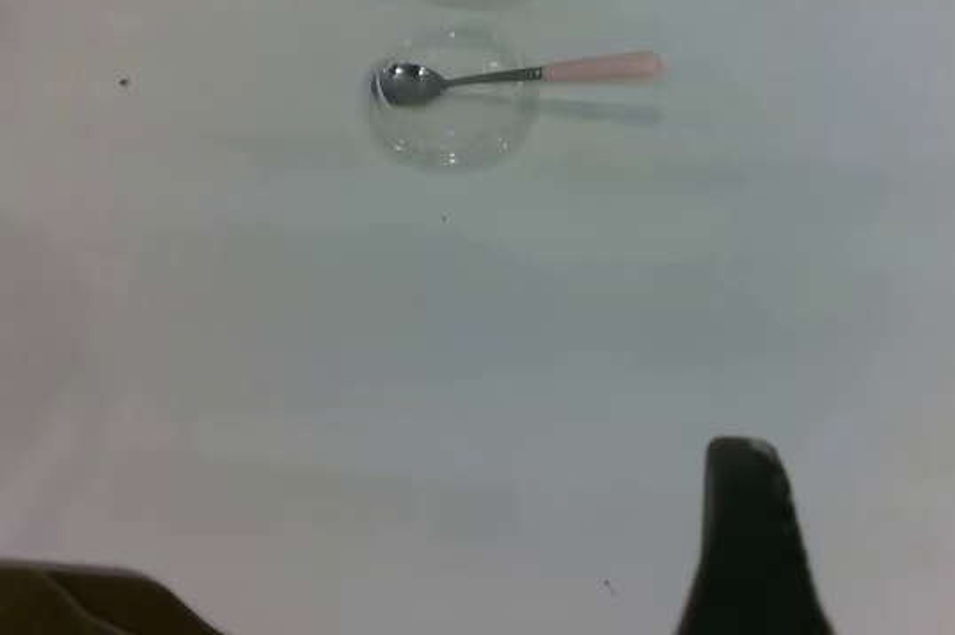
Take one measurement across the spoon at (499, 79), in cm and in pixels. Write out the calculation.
Actual size ~ 14.9 cm
Endpoints: (373, 85), (657, 73)
Size in the image = sqrt((657 - 373)**2 + (85 - 73)**2) = 284 px
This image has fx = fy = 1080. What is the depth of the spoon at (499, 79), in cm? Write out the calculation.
Distance from the camera = focal length * actual size / size in the image = 1080 * 14.9 / 284 = 56.7 cm
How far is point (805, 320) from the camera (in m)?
0.499
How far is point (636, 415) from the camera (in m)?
0.476
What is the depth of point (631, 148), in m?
0.544
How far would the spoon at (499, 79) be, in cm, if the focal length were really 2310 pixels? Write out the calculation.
Distance from the camera = focal length * actual size / size in the image = 2310 * 14.9 / 284 = 121.2 cm
